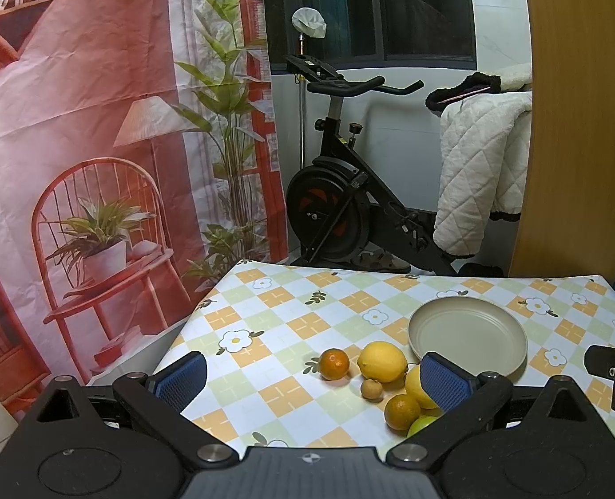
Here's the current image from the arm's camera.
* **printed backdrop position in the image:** (x=75, y=154)
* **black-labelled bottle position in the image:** not in frame
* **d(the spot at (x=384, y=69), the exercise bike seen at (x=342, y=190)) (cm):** 62
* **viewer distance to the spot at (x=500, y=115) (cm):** 77
